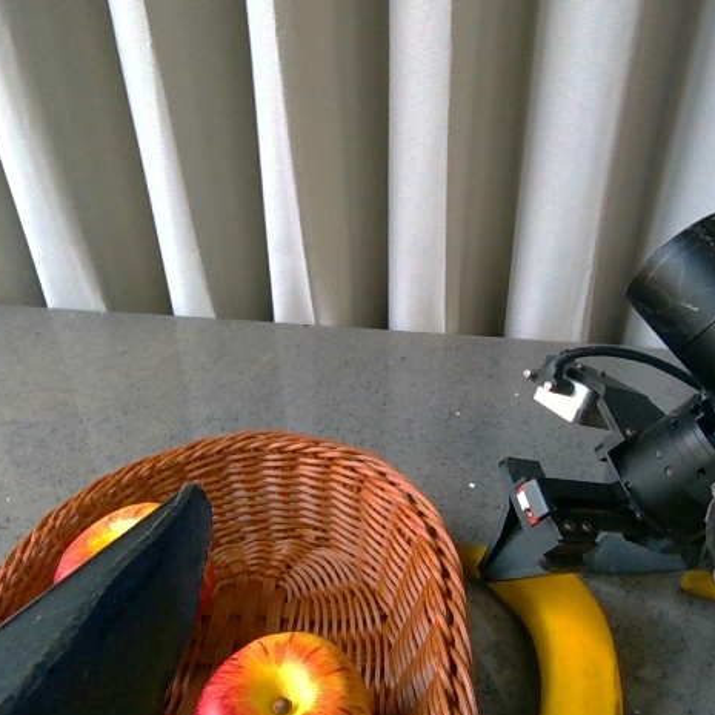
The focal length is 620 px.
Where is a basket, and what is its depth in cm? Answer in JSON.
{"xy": [328, 546], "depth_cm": 39.2}
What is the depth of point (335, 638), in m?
0.330
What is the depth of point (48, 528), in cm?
33.4
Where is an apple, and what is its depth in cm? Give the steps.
Position in the image: (286, 685)
Edge pixels: (206, 685), (363, 685)
Apparent span = 363 - 206 = 157 px
Actual span ≈ 6.3 cm
Distance = focal length × actual span / apparent span = 620 × 6.3 / 157 = 24.9 cm
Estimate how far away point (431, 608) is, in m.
0.294
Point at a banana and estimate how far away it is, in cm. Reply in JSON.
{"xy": [557, 608], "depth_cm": 33.1}
